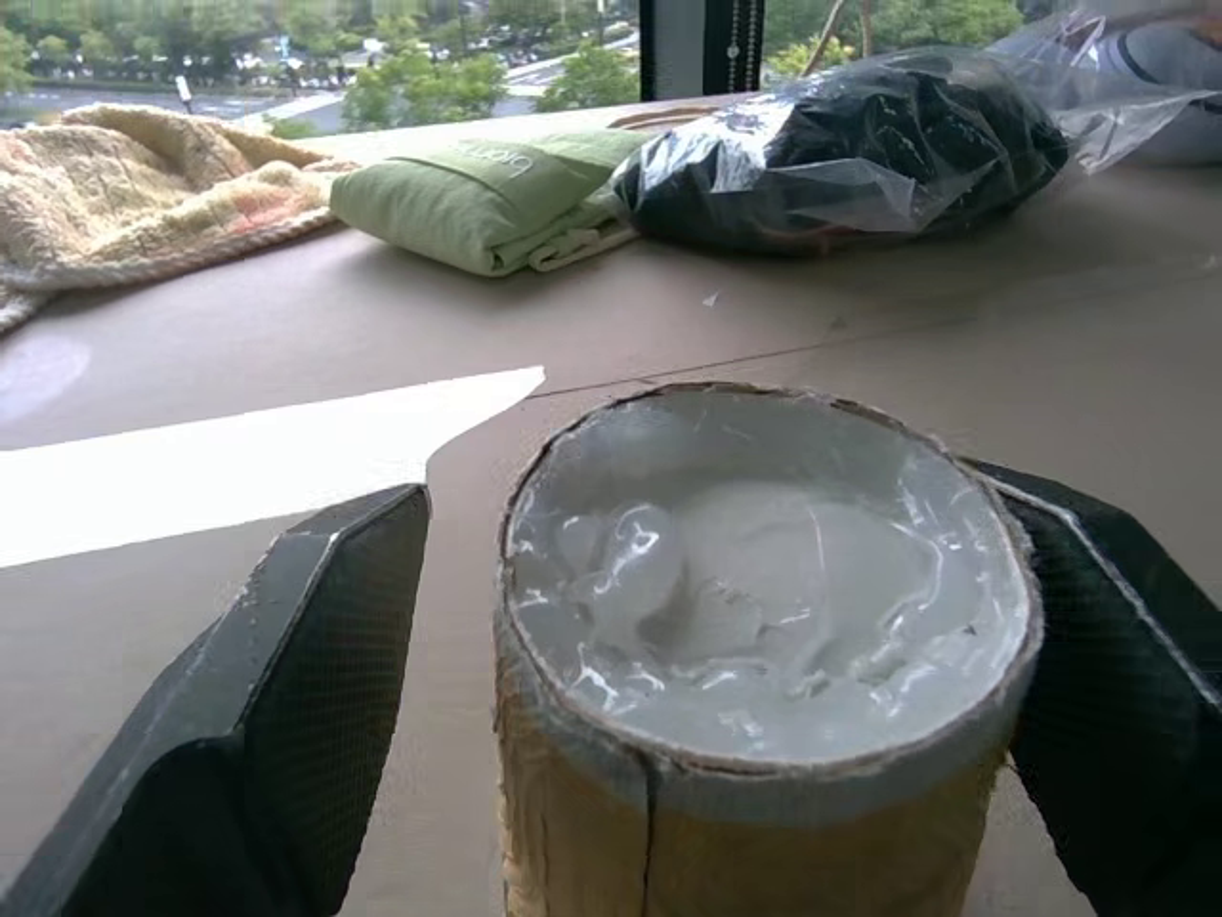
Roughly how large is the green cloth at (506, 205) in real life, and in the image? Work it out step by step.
Real size: about 12.9 cm
Opposite edges: (341, 219), (612, 197)
Size in pixels = sqrt((612 - 341)^2 + (219 - 197)^2) = 272 px
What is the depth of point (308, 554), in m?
0.070
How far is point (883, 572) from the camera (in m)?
0.073
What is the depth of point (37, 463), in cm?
22.0
